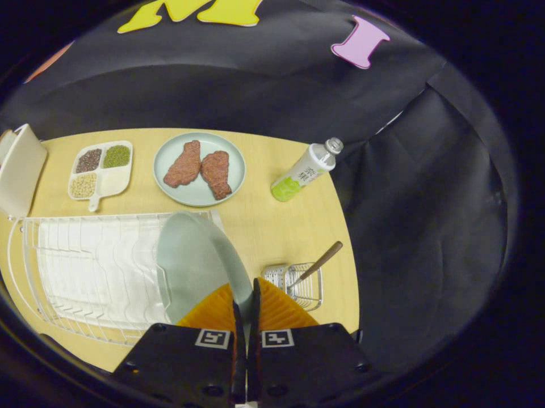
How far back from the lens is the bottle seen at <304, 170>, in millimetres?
~343 mm

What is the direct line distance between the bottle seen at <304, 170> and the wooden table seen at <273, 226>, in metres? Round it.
~0.16 m

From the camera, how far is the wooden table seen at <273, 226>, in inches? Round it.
~17 in

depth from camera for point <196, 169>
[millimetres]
~374 mm

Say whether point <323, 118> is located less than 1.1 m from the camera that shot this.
yep

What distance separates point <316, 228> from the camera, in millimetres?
~476 mm

